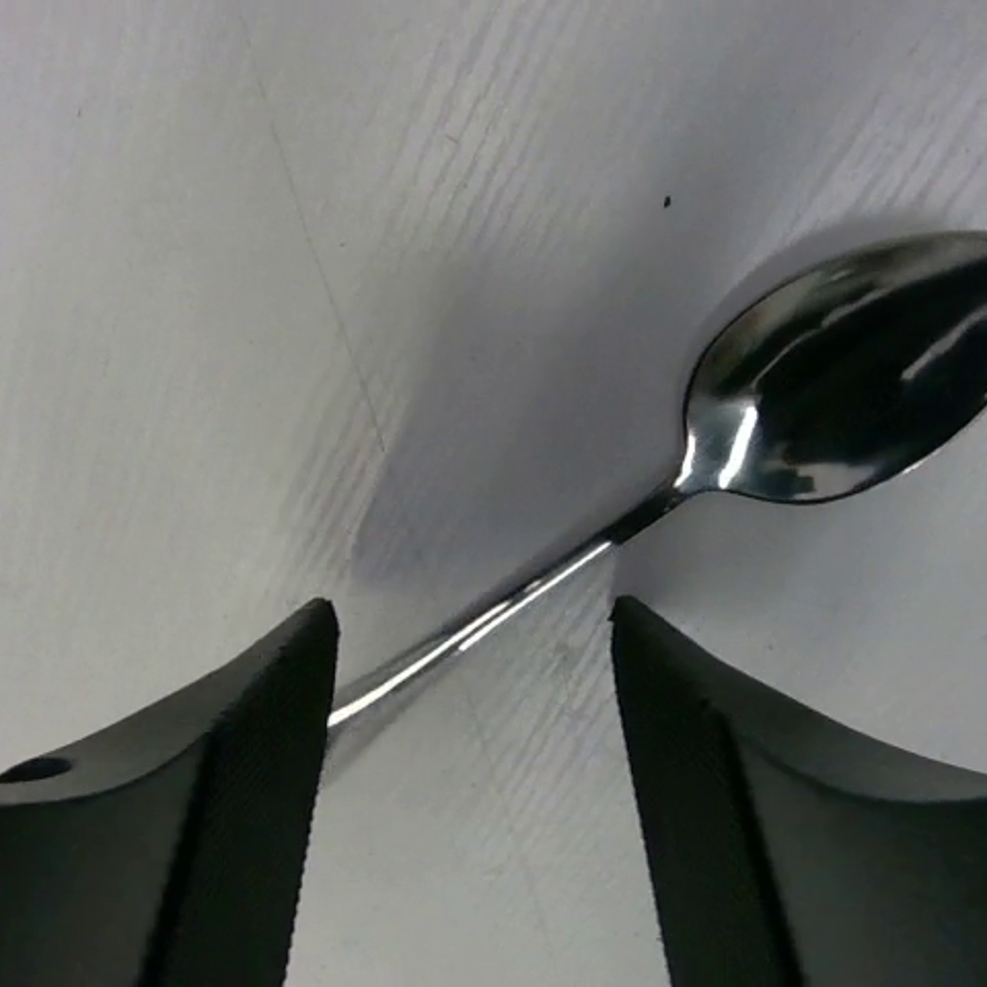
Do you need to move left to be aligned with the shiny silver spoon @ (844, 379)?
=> no
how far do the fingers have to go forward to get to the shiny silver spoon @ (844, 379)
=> The shiny silver spoon @ (844, 379) is 1.2 cm ahead.
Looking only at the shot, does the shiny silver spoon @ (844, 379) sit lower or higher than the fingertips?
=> The shiny silver spoon @ (844, 379) is higher in the shot.
